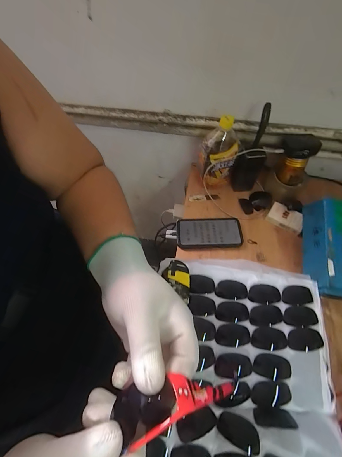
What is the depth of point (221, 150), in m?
0.531
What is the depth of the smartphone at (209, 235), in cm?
56.1
